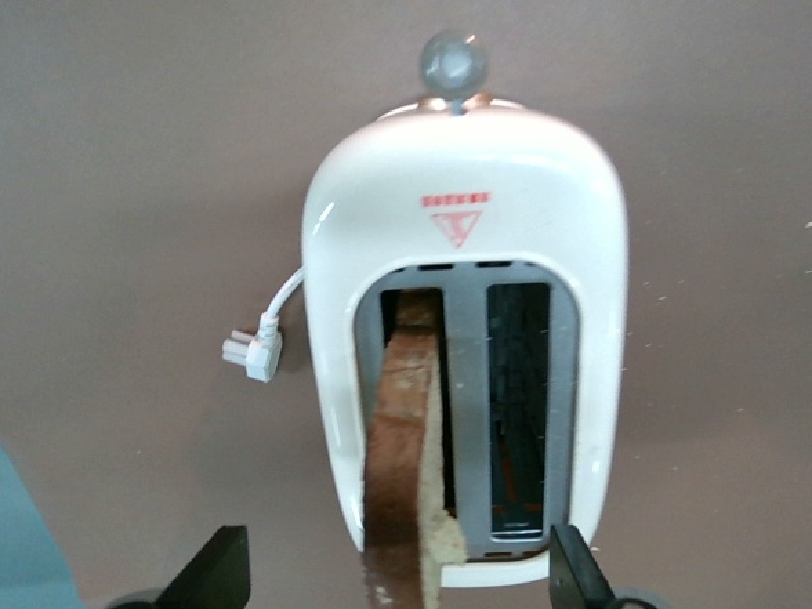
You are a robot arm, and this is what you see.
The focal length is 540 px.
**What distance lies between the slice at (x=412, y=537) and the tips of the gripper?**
9 millimetres.

